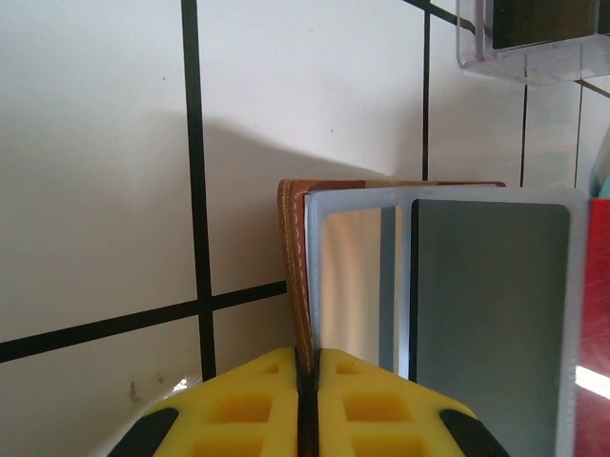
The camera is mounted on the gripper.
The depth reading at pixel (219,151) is 9.8 cm.
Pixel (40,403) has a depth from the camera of 7.7 cm.
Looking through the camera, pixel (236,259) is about 10.4 cm away.
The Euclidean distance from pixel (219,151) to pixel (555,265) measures 8.9 cm.
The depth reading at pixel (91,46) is 7.8 cm.
